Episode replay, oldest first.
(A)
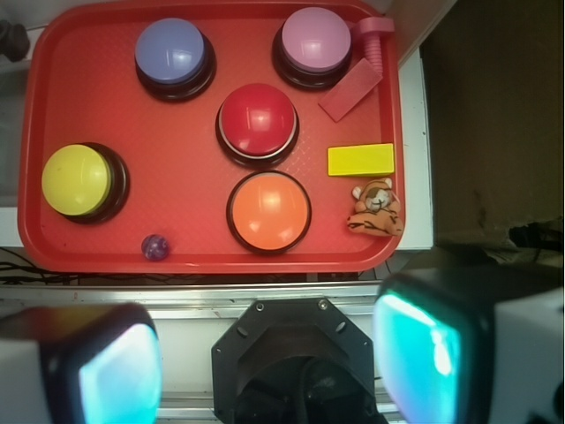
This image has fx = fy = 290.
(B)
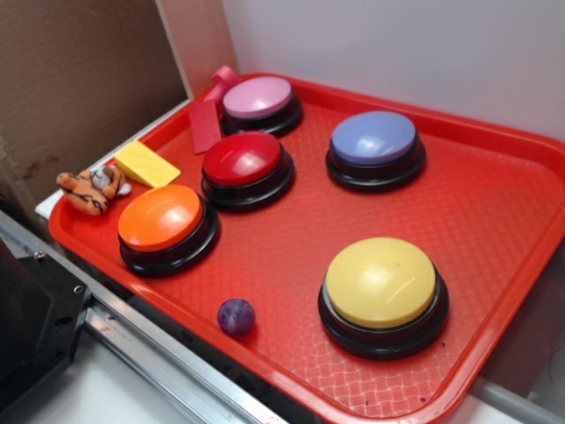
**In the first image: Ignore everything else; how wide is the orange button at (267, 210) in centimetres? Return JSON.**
{"estimate_cm": 8.3}

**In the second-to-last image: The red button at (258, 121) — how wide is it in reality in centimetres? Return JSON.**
{"estimate_cm": 8.1}

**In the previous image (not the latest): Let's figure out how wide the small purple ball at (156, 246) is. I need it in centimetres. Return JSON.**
{"estimate_cm": 2.6}

